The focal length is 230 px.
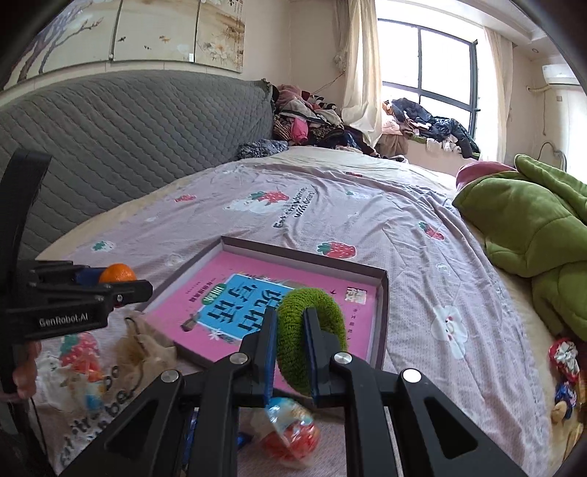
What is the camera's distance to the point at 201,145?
990 mm

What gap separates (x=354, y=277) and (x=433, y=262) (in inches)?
7.36

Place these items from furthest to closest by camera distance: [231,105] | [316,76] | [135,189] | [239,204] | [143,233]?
[316,76] → [231,105] → [135,189] → [239,204] → [143,233]

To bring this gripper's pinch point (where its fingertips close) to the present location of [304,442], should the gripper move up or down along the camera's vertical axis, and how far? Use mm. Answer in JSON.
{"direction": "down", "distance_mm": 98}

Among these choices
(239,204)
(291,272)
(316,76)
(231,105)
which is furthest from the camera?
(316,76)

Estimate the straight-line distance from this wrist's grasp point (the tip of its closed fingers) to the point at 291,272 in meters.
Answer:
0.23

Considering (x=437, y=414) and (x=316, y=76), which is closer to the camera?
(x=437, y=414)

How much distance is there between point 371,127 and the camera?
1.96 m

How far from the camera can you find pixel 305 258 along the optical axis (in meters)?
0.37

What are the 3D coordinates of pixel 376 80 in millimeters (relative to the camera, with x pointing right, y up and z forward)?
(920, 1915, 1752)

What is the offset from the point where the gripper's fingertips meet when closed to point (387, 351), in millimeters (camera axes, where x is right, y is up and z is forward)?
(116, -78, 110)

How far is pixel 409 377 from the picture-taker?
6.3 cm

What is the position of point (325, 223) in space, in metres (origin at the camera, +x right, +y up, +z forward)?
(0.078, 0.076, 0.508)

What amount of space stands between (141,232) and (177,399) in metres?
0.53

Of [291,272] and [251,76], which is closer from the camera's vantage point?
[291,272]

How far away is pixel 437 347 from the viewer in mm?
230

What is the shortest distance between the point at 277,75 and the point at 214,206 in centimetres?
218.9

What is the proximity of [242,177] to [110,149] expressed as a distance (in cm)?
53.8

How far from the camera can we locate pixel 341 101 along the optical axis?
6.712 ft

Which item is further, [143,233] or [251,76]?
[251,76]

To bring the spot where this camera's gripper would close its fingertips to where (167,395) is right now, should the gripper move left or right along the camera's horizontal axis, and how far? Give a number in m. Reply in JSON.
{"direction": "left", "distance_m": 0.042}

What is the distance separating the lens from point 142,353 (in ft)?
0.56

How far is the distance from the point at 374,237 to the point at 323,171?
1.585 feet

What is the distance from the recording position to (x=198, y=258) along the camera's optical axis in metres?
0.36

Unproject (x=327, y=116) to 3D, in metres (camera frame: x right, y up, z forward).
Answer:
(0.337, 1.301, 1.773)

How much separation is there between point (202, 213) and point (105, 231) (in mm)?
291

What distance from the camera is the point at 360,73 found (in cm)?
172.7
